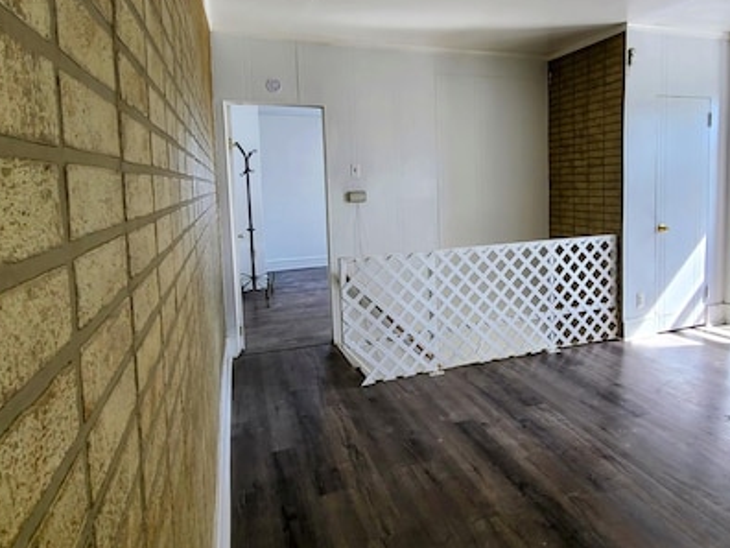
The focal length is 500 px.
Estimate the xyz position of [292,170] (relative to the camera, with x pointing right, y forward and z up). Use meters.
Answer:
(-1.04, 7.44, 1.59)

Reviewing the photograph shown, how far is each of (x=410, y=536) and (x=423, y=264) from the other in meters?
2.01

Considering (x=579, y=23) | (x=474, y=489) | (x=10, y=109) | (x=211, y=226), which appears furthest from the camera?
(x=579, y=23)

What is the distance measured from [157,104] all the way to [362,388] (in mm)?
2790

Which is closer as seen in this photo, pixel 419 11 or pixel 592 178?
pixel 419 11

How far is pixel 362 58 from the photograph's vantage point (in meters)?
4.14

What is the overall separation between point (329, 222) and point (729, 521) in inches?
127

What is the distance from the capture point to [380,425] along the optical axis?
294 cm

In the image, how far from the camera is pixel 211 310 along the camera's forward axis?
8.38ft

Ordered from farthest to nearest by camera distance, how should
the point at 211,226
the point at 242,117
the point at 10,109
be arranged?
the point at 242,117 > the point at 211,226 > the point at 10,109

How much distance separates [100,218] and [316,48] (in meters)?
3.96

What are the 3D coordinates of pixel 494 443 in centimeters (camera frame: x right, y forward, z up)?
(70, 265, -87)

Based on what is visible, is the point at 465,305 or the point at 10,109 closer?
the point at 10,109

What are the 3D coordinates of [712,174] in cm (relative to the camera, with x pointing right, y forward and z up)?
(313, 408, 90)

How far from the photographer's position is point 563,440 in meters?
2.63

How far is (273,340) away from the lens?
4583mm

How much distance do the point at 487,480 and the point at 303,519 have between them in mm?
829

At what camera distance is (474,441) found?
8.81 feet

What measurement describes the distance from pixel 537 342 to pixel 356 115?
2.43m

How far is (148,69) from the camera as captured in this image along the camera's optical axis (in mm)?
841

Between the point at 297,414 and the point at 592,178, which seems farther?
the point at 592,178

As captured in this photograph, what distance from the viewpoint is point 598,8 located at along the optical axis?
10.7 feet

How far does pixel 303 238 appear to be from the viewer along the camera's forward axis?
773 cm
